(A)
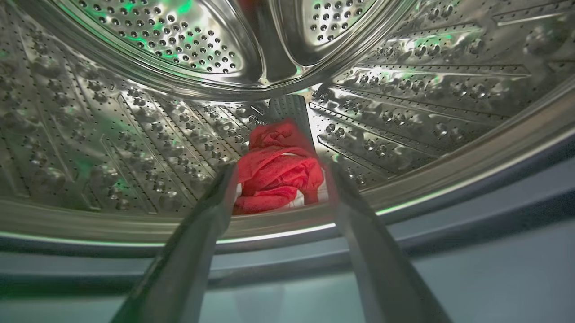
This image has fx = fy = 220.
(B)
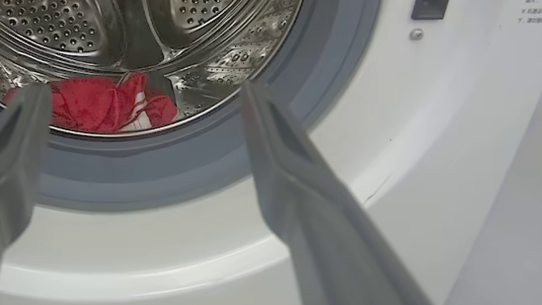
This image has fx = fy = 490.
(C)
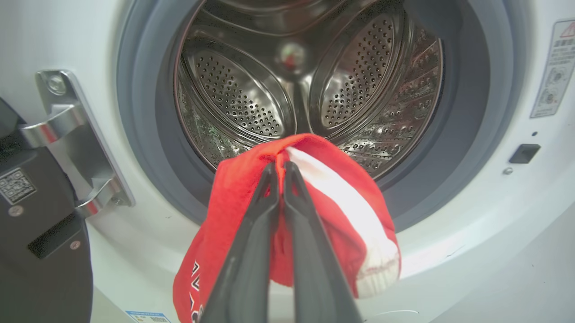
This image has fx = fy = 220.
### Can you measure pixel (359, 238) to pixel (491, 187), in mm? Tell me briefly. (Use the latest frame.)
It comes to 241 mm.

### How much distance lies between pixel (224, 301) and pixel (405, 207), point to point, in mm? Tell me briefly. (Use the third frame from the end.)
Around 140 mm.

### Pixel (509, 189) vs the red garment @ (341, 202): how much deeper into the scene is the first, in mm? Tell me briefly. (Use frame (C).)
Approximately 134 mm.

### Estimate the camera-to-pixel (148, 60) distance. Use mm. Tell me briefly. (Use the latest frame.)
Maybe 150 mm.

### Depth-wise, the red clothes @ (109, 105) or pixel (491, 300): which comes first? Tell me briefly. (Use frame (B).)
Closer: the red clothes @ (109, 105)

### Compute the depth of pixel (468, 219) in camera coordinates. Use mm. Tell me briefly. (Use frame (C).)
Its depth is about 266 mm.

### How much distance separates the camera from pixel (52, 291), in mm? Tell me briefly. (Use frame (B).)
It's 394 mm away.

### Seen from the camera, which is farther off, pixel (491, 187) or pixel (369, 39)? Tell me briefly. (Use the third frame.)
Pixel (369, 39) is the more distant one.

